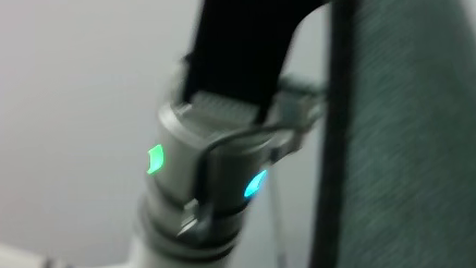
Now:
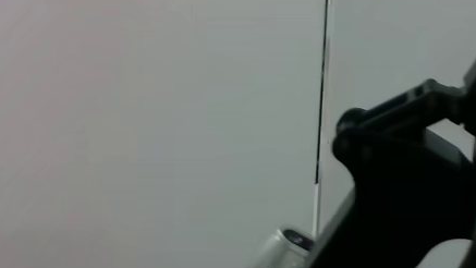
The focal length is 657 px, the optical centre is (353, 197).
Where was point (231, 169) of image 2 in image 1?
[165, 38]
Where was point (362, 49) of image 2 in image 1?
out of view
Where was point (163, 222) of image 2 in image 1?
[109, 106]
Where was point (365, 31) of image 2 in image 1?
out of view
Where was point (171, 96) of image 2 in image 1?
out of view
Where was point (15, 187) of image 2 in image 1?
out of view
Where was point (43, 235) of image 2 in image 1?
out of view
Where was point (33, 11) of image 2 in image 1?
out of view
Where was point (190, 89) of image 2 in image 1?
out of view
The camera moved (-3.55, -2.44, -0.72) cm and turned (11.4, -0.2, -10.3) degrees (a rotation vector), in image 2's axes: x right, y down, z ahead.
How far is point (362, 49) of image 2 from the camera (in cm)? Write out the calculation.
Same point in image 1: out of view, so can't triangulate
Depth ≈ 67.9 cm
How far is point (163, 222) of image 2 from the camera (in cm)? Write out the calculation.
Same point in image 1: (109, 106)
Lens distortion: small
Corrected for the turn = (109, 106) rotated by (-11.4, 0.2, 10.3) degrees = (123, 195)
Disparity in x = 123 − 163 = -40 px
Pixels from centre = 123 − 353 = -230 px
Depth = (focal length × move right − pixels from centre × move ahead) ÷ disparity = (657 × (-3.55) − (-230) × (-0.72)) ÷ (-40) = (-2332.35 − 165.6) ÷ (-40) = -2497.95 ÷ (-40) = 62.4 cm
